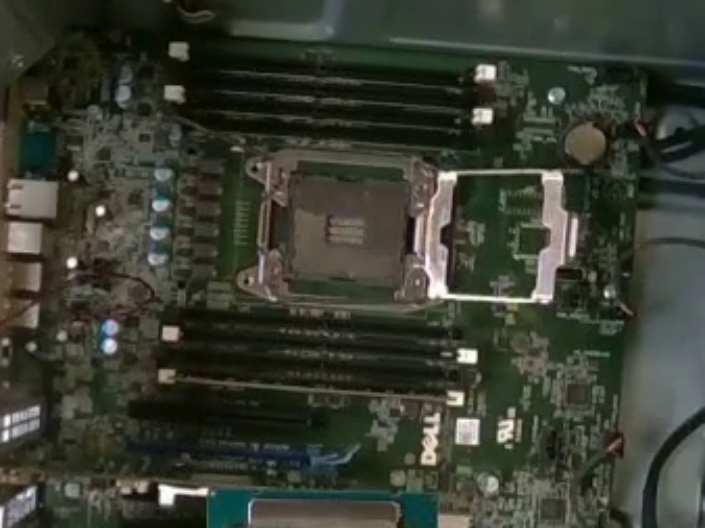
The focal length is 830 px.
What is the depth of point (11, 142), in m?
0.39
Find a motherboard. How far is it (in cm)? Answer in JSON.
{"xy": [336, 268], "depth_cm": 40.8}
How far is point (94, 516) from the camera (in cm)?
41.6
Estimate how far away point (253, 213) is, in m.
0.41
